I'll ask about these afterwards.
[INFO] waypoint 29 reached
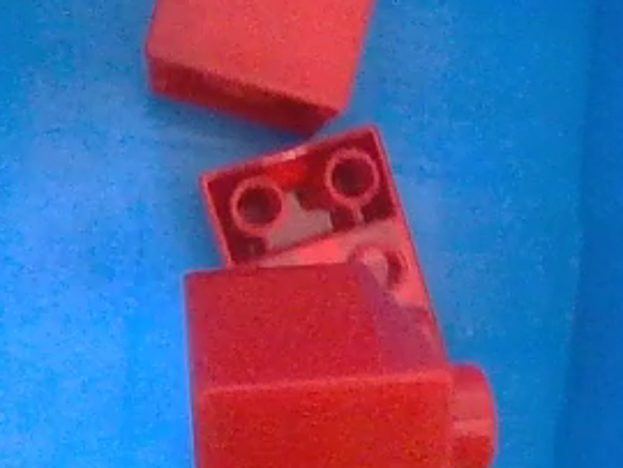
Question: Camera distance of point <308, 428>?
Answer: 64 millimeters

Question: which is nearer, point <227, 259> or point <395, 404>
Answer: point <395, 404>

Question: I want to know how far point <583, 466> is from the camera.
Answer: 166 millimeters

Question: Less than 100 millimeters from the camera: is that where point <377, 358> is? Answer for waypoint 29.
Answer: yes

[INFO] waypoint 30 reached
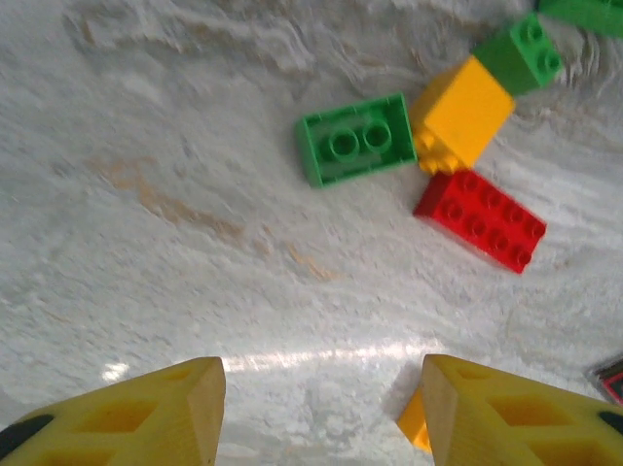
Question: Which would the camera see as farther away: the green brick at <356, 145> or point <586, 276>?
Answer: point <586, 276>

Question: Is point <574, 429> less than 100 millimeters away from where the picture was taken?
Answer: yes

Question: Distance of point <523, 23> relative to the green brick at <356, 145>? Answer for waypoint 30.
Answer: 99 millimeters

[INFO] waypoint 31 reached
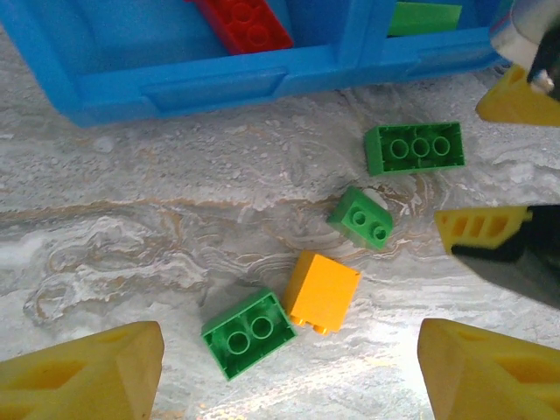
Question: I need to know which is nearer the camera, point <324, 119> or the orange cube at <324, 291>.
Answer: the orange cube at <324, 291>

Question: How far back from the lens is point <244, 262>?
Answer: 224 millimeters

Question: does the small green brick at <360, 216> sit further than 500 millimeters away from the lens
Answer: no

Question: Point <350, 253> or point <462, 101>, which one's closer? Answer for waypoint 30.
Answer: point <462, 101>

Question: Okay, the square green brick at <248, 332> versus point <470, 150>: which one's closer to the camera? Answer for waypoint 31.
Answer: the square green brick at <248, 332>

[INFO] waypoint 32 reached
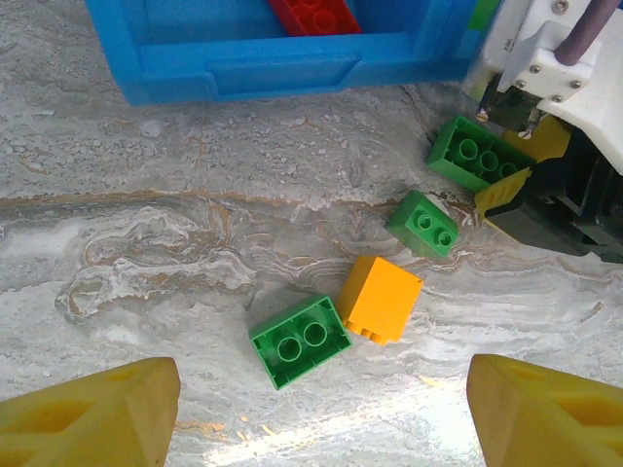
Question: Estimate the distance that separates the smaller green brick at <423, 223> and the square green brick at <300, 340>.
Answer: 97 millimeters

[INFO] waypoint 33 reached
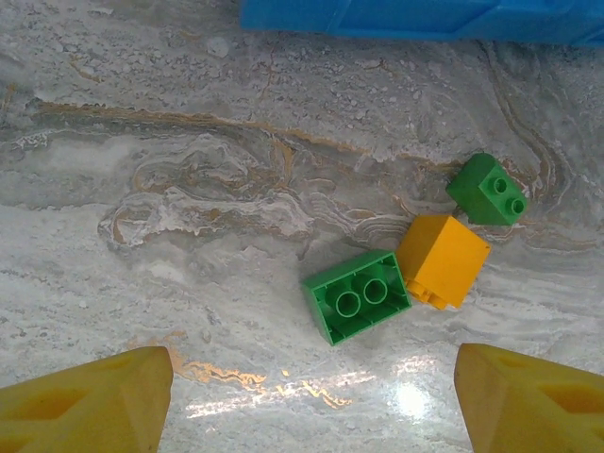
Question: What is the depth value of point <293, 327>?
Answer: 201 millimeters

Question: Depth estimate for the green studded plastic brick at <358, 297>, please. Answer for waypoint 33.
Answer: 187 millimeters

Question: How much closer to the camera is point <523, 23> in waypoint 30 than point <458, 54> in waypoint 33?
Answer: 48 millimeters

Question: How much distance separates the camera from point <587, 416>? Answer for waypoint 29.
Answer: 167 millimeters

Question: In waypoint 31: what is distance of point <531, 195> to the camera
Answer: 273 millimeters

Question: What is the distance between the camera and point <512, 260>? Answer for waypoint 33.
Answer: 239 millimeters

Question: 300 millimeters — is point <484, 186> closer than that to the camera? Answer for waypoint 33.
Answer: yes

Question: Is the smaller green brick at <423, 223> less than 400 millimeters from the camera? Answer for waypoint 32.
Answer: yes

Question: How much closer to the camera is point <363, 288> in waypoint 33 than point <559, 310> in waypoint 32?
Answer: 84 millimeters

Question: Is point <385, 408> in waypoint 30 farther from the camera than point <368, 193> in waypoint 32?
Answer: no

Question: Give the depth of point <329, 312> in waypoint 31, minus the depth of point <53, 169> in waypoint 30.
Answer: 43 millimeters

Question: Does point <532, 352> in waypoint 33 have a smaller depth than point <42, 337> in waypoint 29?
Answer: no

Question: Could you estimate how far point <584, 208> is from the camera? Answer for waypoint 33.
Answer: 254 millimeters

